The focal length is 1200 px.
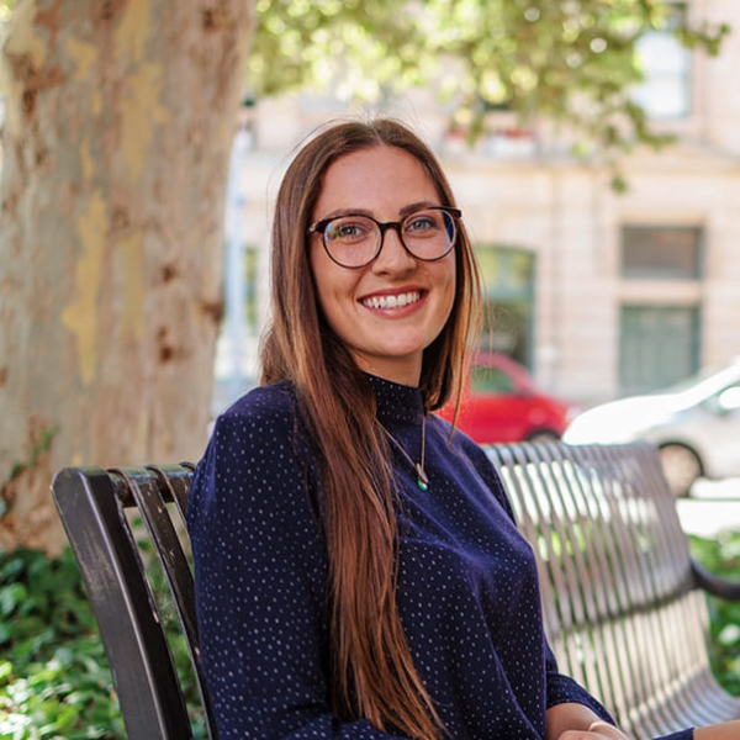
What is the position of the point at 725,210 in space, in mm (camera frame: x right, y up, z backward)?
(7116, 3194, -23984)

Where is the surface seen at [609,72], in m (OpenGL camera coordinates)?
(1.97, 2.45, -9.85)

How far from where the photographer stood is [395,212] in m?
2.17

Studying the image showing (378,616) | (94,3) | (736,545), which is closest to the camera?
(378,616)

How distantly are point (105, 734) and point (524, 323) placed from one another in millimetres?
21457

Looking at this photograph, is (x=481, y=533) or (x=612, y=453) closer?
(x=481, y=533)

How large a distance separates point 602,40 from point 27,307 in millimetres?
6223

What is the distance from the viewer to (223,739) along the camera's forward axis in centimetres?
178

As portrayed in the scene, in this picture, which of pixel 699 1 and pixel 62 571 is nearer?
pixel 62 571

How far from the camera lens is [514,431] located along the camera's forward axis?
1579cm

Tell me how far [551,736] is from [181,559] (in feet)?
2.53

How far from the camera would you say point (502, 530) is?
2211 mm

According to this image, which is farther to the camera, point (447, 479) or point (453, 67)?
point (453, 67)

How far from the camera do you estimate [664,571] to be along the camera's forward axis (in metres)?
4.05

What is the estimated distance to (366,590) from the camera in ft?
6.00

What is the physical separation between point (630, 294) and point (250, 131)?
327 inches

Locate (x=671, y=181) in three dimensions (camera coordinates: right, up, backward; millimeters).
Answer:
(6078, 3791, -24172)

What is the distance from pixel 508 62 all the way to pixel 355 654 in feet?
29.5

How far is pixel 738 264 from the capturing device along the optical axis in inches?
936

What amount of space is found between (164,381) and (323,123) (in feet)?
8.65

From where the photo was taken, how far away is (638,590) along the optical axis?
12.6 feet

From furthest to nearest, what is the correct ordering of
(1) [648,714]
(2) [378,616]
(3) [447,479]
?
(1) [648,714], (3) [447,479], (2) [378,616]

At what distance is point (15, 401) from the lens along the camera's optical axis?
4566 mm
